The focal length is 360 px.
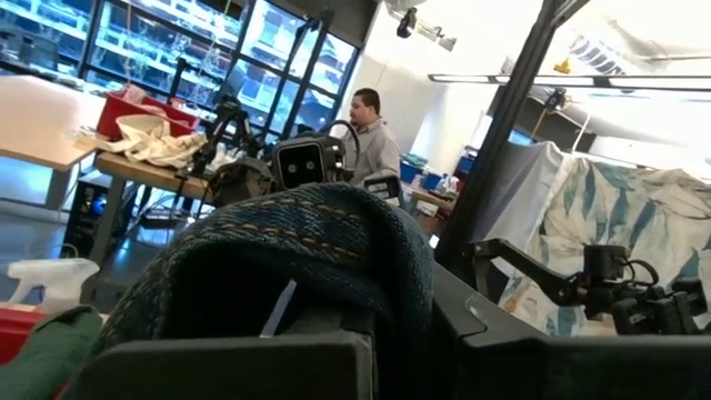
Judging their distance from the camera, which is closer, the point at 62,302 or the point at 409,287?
the point at 409,287

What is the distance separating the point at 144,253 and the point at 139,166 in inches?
29.68

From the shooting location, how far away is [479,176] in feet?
2.270

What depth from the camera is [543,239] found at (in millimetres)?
2340

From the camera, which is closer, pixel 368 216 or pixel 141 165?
pixel 368 216

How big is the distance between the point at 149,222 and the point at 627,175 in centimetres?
313.0

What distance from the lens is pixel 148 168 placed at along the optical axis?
1744 mm

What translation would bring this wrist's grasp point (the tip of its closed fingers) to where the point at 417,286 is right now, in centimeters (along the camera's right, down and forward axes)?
(0.2, -0.2, -3.4)

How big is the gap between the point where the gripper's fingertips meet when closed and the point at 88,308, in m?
0.452

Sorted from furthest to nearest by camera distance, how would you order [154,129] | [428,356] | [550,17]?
[154,129], [550,17], [428,356]

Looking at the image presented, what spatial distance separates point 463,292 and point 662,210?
237.2 cm

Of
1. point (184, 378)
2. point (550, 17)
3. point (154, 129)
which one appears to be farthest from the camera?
point (154, 129)

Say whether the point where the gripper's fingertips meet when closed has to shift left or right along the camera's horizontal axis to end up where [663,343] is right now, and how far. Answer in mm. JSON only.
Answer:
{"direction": "right", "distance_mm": 20}

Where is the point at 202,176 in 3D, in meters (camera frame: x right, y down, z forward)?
(-0.830, -0.146, 1.906)

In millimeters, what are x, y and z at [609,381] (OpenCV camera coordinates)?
(25, 18, 36)

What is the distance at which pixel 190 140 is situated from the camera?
6.467 ft

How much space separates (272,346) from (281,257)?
0.043 m

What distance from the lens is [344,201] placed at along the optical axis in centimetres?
8.3

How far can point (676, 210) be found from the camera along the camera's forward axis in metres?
1.812

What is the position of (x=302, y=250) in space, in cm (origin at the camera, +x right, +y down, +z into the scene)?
(-1.2, 1.0, 7.8)

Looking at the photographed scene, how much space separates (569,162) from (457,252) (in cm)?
207.8

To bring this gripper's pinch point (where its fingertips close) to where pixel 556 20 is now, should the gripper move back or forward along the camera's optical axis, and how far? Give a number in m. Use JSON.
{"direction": "forward", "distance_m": 0.517}

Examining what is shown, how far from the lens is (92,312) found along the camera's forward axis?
41.0 centimetres

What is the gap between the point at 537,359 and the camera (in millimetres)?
36

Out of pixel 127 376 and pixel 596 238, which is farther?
pixel 596 238

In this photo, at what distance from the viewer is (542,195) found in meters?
2.397

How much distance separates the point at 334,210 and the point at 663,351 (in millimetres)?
61
